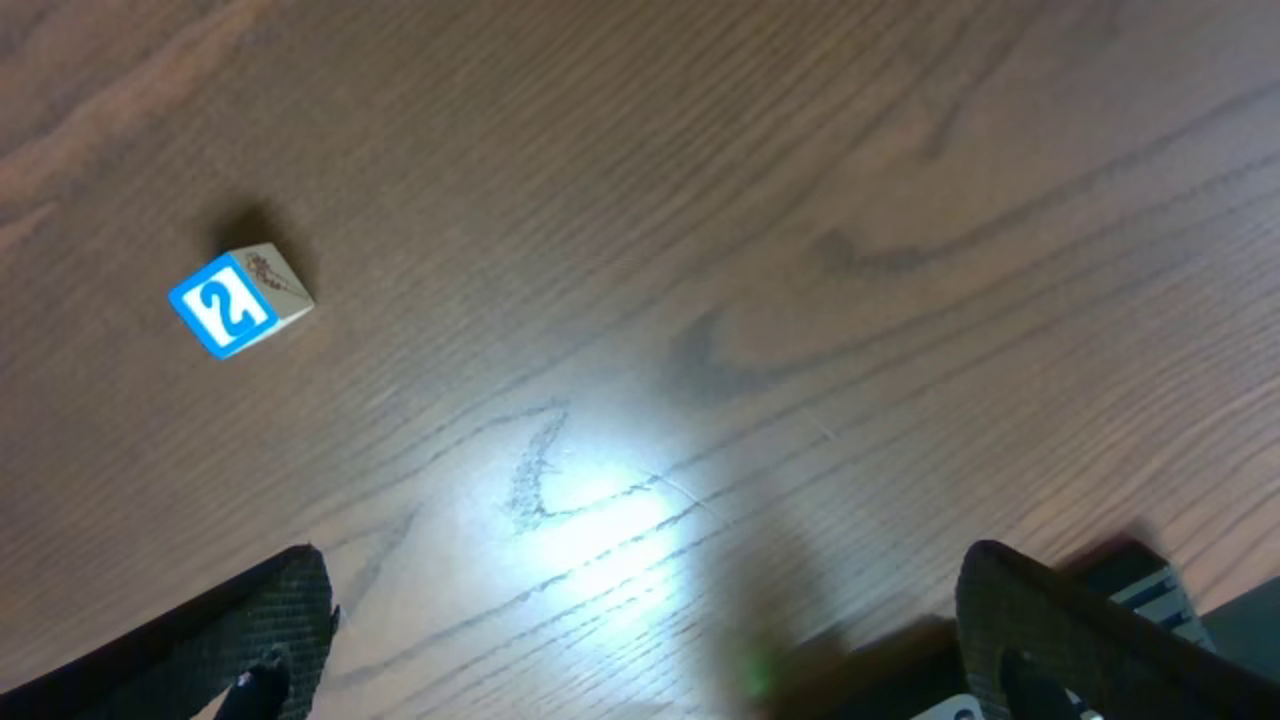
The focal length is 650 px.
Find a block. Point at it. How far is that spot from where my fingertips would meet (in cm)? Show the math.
Where the fingertips would meet: pixel (632, 595), depth ≈ 9.5 cm
Block: pixel (243, 299), depth ≈ 22.9 cm
Forward = object depth - fingertip depth = 22.9 - 9.5 = 13.4 cm
Right of the fingertips ≈ -13.9 cm
Down from the fingertips ≈ -5.6 cm
Distance = √(forward² + right² + down²) = √(13.4² + (-13.9)² + (-5.6)²) = 20.1 cm
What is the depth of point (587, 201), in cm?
25.3
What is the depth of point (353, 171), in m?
0.247
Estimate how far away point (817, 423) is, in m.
0.281
